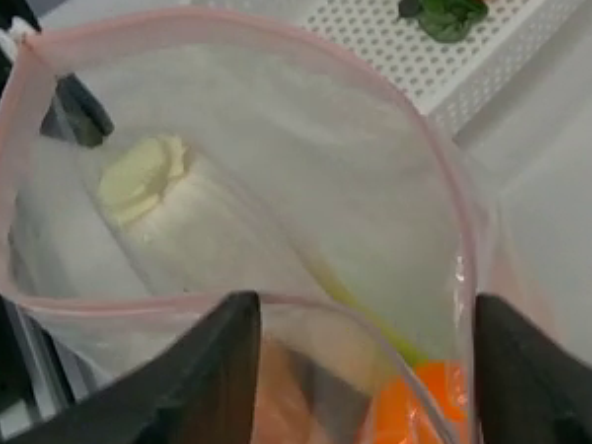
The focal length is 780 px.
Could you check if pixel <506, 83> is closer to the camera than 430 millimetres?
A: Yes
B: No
B

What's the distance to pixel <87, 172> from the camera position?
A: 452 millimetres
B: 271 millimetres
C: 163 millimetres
B

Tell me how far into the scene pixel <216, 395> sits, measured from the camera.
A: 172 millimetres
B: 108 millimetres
B

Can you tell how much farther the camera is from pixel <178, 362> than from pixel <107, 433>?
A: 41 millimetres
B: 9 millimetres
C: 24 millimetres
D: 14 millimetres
C

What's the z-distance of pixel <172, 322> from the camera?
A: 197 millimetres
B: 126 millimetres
A

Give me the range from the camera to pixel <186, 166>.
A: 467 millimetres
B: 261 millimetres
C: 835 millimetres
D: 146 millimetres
B

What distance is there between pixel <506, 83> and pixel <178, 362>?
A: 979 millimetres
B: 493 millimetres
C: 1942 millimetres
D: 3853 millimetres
B

